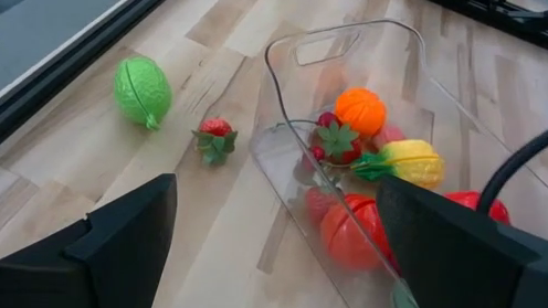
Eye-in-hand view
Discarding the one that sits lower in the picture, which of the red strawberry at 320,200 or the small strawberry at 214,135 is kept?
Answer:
The small strawberry
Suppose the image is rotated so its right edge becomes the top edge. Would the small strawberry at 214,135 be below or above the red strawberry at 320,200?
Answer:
Below
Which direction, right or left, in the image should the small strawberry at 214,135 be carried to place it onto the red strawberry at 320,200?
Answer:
Right
